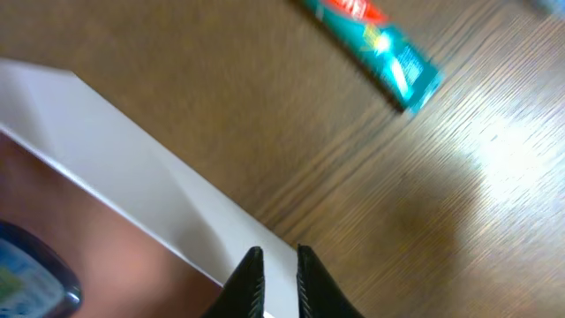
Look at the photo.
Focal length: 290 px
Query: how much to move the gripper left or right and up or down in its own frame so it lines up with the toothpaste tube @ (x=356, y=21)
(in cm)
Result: 4.2 cm right, then 7.1 cm up
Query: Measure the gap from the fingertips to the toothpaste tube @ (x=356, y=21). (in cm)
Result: 13.8 cm
